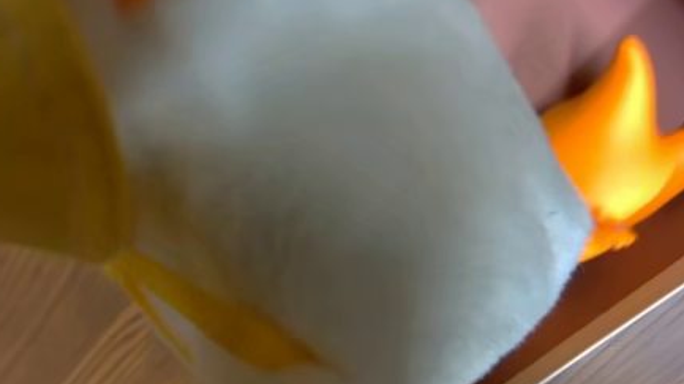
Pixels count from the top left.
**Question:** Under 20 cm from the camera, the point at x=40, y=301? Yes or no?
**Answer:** No.

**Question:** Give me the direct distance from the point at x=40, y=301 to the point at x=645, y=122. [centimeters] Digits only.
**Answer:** 36.2

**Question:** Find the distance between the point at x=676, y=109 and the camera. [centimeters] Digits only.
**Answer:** 26.4

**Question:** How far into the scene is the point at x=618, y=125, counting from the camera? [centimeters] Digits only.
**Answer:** 20.8

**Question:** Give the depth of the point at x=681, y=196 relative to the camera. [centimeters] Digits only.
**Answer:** 23.0

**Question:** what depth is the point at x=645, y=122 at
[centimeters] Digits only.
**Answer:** 20.9

